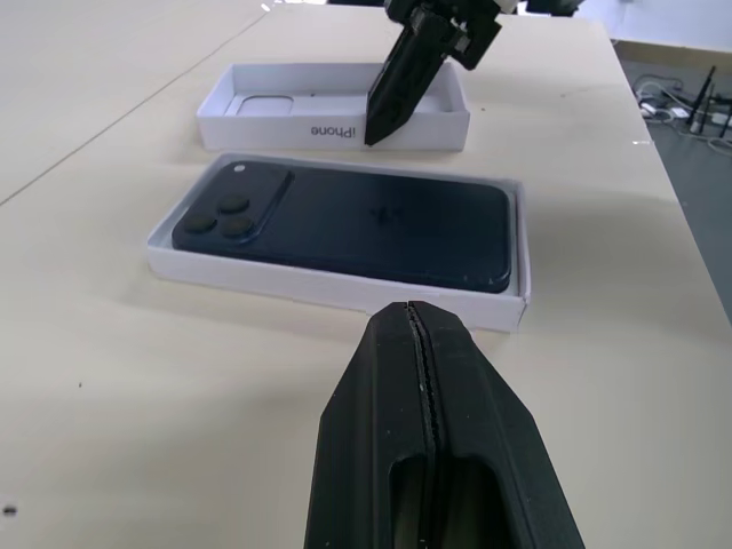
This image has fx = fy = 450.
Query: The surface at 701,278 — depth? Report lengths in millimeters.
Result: Approximately 215 mm.
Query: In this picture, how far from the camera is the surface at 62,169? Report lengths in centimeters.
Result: Depth: 29.0 cm.
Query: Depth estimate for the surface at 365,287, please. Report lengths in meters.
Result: The surface at 365,287 sits about 0.186 m away.
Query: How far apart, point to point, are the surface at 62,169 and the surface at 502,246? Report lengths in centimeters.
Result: About 28.0 cm, straight-line.
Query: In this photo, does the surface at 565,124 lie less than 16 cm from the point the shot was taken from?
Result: no
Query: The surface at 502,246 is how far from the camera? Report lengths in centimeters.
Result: 19.9 cm or so.
